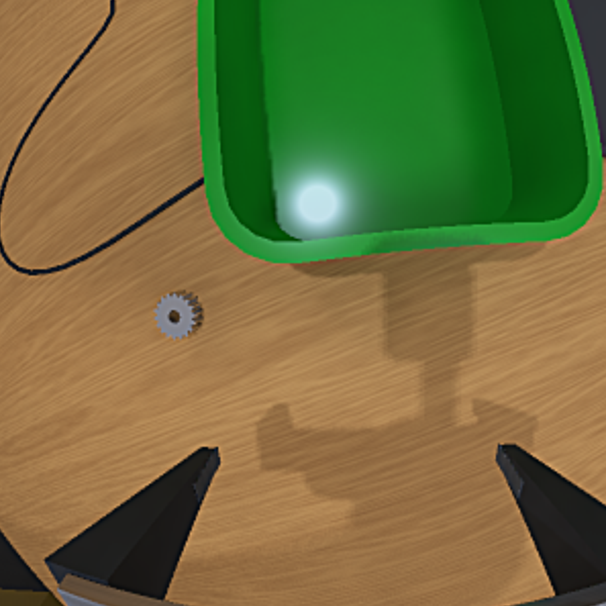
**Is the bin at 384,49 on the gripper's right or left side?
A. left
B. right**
B

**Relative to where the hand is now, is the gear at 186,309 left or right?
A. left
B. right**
A

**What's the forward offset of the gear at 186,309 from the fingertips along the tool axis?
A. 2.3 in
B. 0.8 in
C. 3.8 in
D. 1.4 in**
C

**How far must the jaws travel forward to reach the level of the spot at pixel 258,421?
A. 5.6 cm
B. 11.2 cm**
B

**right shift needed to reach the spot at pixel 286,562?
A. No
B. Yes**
A

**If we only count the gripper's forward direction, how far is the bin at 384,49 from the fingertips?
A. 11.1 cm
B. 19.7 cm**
A

